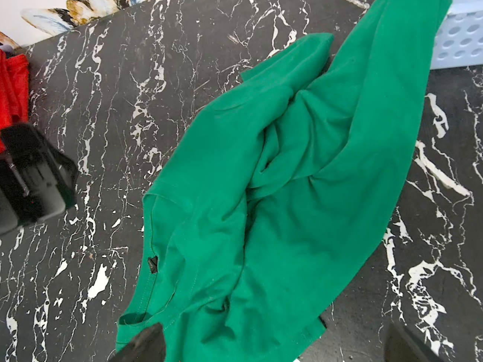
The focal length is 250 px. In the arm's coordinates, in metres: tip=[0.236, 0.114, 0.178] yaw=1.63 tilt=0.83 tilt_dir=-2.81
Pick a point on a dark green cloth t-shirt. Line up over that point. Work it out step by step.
Dark green cloth t-shirt: pixel (272, 195)
Spot straight below the gripper: (323, 309)
Offset right in the picture ≈ -0.054 m
Offset up in the picture ≈ 0.113 m
Picture right, in the arm's axes = (cos(yaw), sin(yaw)) = (cos(1.63), sin(1.63)) = (-0.059, 0.998)
Picture up, in the arm's axes = (-sin(yaw), cos(yaw)) = (-0.998, -0.059)
Move = offset right × picture right + offset up × picture up = -0.054 × (-0.059, 0.998) + 0.113 × (-0.998, -0.059) = (-0.110, -0.061) m
New position = tip + move = (0.236, 0.114) + (-0.110, -0.061) = (0.126, 0.053) m
Length of the move = √((-0.110)² + (-0.061)²) = 0.126 m
Already lined up (within 0.02 m)? 0.126 ≥ 0.02, so no
